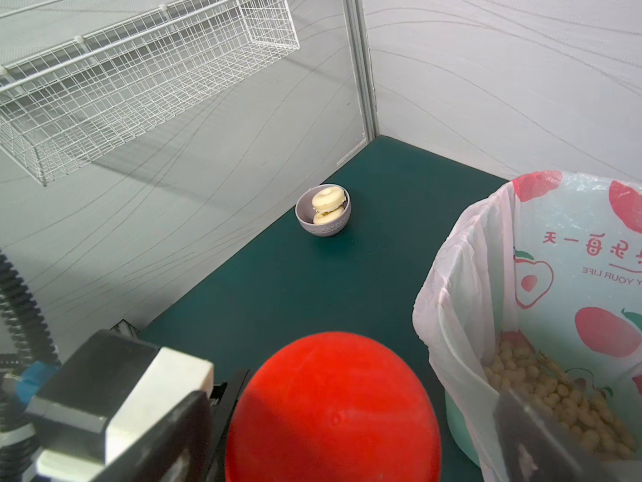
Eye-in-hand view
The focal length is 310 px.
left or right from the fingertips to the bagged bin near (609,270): Right
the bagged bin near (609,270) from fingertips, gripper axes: Right 24.1 cm / down 6.8 cm / forward 18.1 cm
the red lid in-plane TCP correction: Left 0.5 cm / down 0.1 cm
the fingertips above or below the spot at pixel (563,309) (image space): Below
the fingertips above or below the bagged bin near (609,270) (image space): Below
